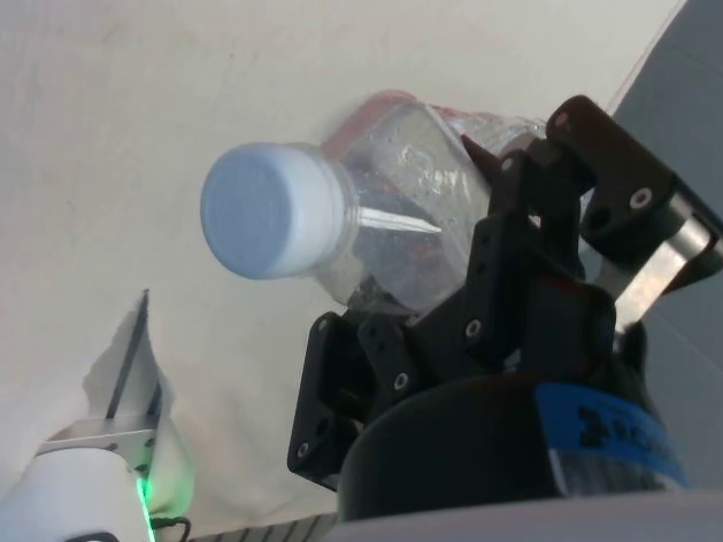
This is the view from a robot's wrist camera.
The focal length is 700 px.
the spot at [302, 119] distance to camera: 0.556 metres
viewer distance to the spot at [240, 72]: 0.505 metres
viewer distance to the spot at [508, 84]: 0.639 metres
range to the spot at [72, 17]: 0.428 metres
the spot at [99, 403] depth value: 0.651 metres
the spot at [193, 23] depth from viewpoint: 0.466 metres
